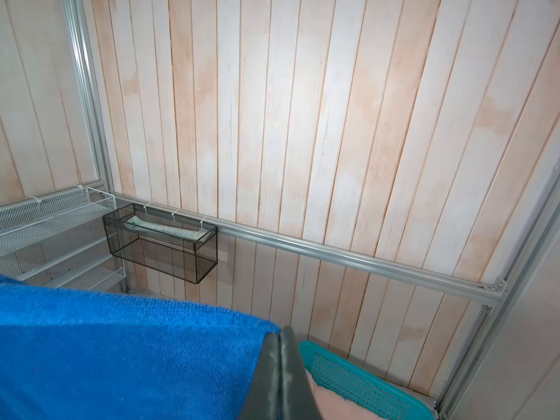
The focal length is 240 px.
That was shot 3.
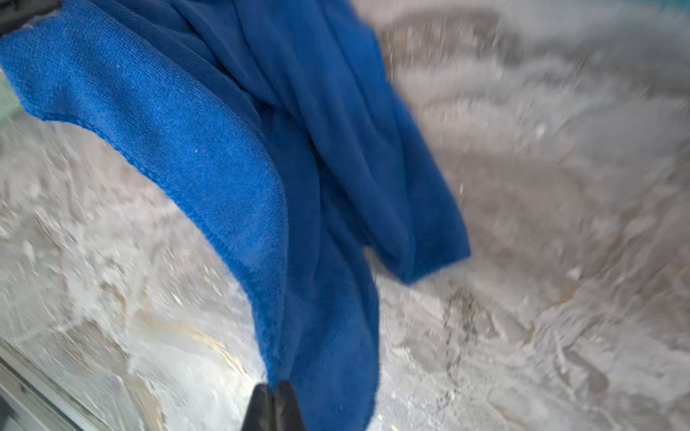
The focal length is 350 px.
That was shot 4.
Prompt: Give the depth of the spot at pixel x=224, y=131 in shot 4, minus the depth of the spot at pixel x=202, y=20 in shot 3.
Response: -451 mm

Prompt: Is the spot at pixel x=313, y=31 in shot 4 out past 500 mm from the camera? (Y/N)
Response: N

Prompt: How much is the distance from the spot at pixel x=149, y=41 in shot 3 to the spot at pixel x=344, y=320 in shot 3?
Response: around 955 mm

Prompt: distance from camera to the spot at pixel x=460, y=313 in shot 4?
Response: around 250 mm

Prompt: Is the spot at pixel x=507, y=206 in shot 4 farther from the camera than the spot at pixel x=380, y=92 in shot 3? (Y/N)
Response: N

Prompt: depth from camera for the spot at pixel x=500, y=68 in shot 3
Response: around 446 mm

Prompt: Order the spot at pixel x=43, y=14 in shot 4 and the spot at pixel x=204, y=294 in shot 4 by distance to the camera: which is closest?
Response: the spot at pixel x=43, y=14 in shot 4

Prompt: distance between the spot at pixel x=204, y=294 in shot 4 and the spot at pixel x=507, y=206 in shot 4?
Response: around 236 mm

